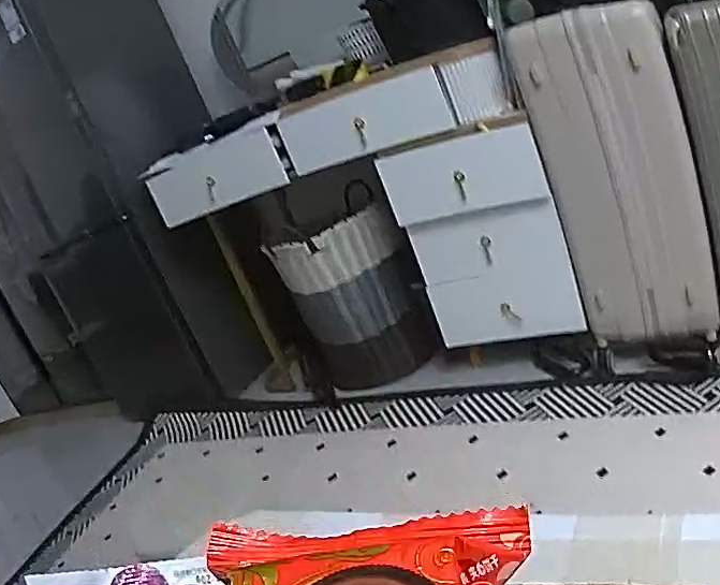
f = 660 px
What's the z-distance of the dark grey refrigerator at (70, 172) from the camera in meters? ~1.79 meters
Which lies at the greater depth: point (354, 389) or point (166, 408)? point (166, 408)
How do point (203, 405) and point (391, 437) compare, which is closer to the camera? point (391, 437)
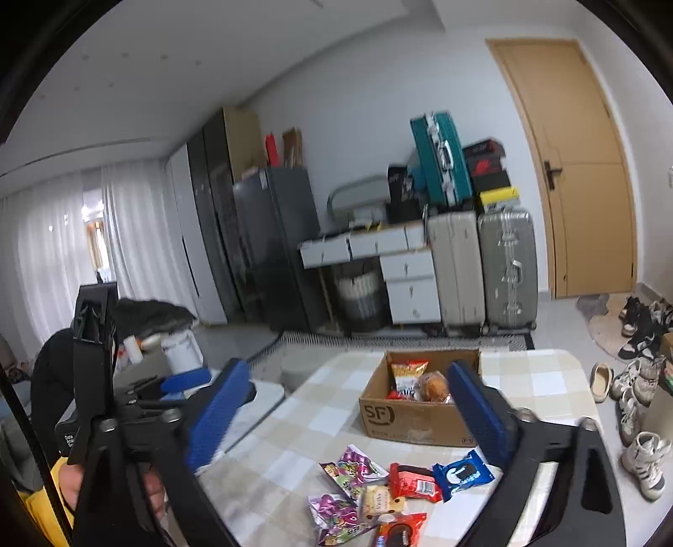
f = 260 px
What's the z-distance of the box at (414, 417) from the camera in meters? ~0.35 meters
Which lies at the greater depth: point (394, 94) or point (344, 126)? point (344, 126)
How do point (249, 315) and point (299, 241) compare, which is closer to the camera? point (299, 241)
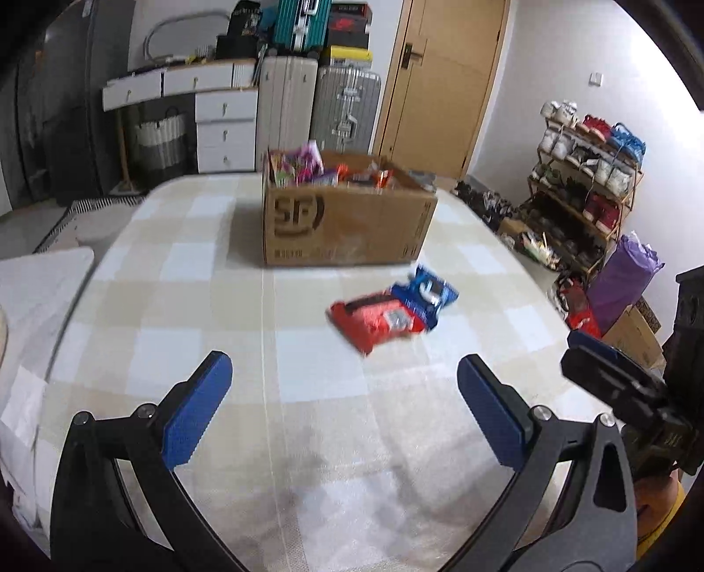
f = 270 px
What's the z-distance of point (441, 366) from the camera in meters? ~0.26 meters
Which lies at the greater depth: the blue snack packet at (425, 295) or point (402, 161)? point (402, 161)
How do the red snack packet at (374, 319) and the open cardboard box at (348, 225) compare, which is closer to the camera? the red snack packet
